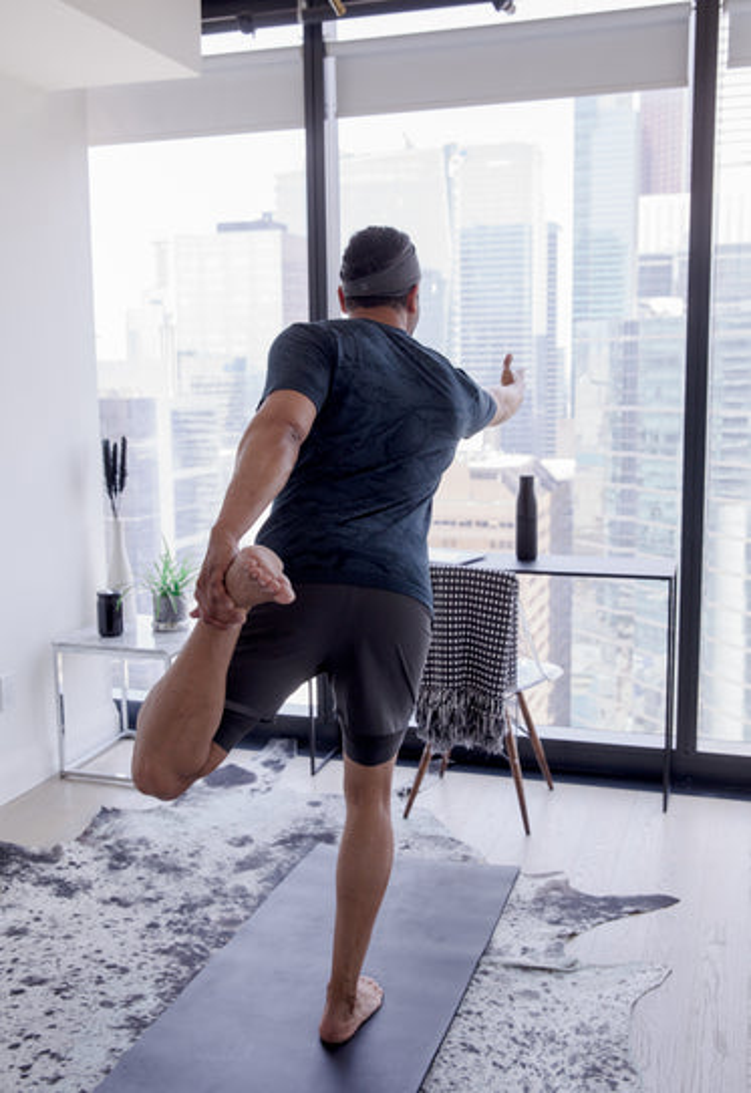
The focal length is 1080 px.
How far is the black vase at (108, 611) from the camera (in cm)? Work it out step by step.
Edge pixels: (109, 590), (110, 638)
Real span ≈ 15.8 cm
Apparent span = sqrt((110 - 109)^2 + (638 - 590)^2) = 48 px
Depth = focal length * real span / apparent span = 1080 * 15.8 / 48 = 355.5 cm
